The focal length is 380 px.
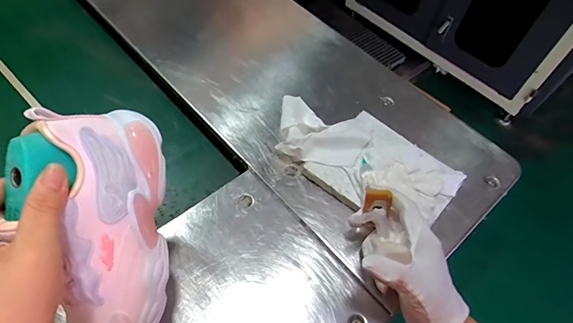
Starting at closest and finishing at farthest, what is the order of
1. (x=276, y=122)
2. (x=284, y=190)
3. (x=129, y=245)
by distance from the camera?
(x=129, y=245)
(x=284, y=190)
(x=276, y=122)

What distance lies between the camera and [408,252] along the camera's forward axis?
330 millimetres

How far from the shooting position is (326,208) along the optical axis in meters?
0.454

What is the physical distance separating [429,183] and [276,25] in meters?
0.382

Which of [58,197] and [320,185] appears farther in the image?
[320,185]

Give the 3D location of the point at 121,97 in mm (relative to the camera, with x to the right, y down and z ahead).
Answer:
(-254, -99, 581)

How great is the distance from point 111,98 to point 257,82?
22.5 centimetres

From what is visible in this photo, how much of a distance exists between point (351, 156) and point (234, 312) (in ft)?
0.752

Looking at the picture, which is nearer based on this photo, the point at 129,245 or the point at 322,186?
the point at 129,245

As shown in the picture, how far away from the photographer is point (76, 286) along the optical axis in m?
0.289

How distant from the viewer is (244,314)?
1.246ft

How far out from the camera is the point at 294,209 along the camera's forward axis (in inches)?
17.72

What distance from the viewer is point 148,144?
1.044ft

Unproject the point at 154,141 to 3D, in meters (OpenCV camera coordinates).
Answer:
(-0.112, -0.017, 0.320)

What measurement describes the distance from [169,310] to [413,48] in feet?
5.634

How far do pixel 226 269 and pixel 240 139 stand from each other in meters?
0.176

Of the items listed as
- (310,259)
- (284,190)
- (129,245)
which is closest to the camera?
(129,245)

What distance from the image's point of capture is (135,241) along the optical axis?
0.306 meters

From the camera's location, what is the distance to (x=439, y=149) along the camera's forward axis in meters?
0.518

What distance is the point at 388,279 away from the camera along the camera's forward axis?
31.6 cm

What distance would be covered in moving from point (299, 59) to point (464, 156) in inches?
11.15

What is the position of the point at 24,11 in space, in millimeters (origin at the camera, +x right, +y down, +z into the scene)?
(-485, -278, 697)

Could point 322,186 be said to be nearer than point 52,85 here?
Yes
